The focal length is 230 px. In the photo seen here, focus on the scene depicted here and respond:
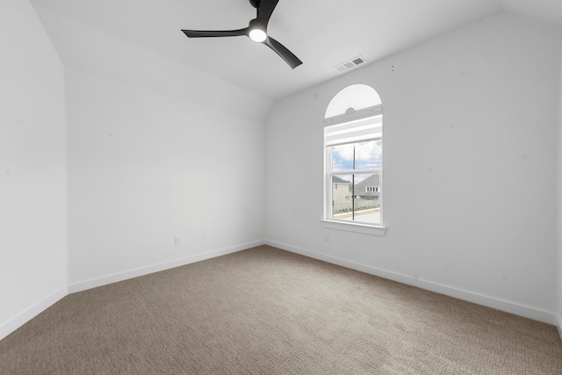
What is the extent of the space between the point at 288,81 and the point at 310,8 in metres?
1.45

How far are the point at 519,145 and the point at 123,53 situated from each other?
4.14 m

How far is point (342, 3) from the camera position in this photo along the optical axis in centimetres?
201

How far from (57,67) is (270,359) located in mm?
3446

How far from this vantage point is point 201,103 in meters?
3.62

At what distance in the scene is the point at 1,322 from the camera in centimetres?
177

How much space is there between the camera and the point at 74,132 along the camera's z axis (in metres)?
2.56

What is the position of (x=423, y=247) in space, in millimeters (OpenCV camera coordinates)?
(1616, 676, 2594)

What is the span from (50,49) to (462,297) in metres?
4.86

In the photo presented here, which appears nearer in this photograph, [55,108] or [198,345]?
[198,345]

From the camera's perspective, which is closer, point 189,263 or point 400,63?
point 400,63

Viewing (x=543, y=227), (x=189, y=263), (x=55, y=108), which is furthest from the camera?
(x=189, y=263)

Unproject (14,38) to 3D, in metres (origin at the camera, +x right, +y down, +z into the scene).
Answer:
(-2.23, -1.25, 1.92)

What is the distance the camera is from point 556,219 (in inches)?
74.8

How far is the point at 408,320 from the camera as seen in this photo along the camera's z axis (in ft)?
6.57

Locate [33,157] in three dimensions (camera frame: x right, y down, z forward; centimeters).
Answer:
(-226, -27, 210)

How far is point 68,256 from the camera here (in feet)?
8.27

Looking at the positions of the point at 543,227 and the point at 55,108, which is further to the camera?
the point at 55,108

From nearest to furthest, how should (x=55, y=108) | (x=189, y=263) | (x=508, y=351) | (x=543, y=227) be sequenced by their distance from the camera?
(x=508, y=351), (x=543, y=227), (x=55, y=108), (x=189, y=263)

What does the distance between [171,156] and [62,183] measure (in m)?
1.22

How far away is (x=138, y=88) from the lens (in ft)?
9.90

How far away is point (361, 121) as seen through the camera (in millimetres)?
3223

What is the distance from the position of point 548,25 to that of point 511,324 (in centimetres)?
253
